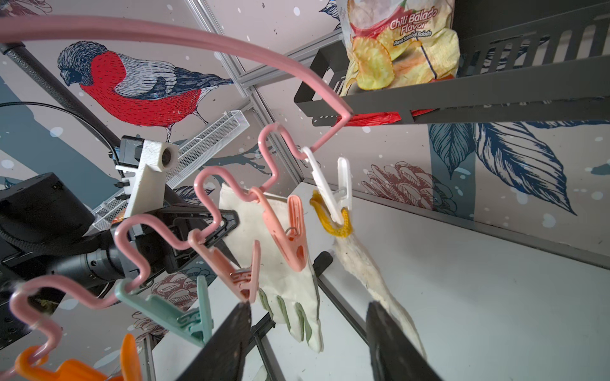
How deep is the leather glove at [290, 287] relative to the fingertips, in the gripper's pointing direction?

12.7 centimetres

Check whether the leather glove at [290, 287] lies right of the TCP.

no

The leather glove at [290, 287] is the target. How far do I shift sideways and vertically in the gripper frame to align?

2.2 centimetres left, then 13.7 centimetres down

